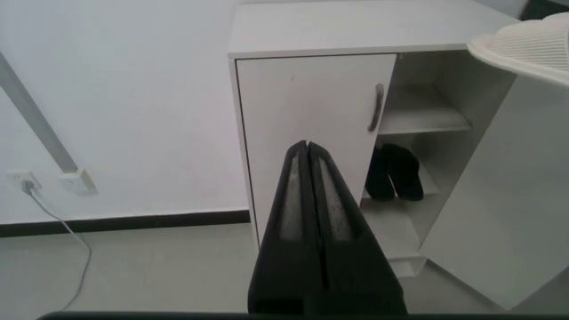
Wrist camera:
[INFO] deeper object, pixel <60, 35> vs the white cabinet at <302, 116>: pixel <60, 35>
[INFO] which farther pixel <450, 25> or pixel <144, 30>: pixel <144, 30>
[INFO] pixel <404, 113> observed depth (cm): 61.5
